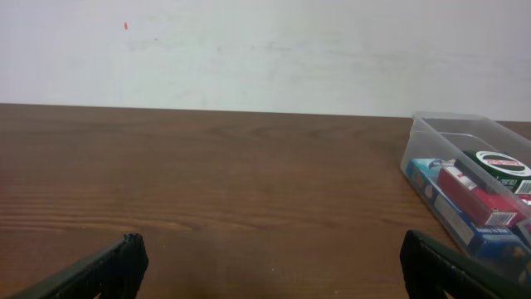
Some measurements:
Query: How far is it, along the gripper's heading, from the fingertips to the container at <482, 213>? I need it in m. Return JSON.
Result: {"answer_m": 0.169}
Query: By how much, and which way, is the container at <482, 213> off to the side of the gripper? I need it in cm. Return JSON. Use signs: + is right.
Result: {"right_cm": 24.2}
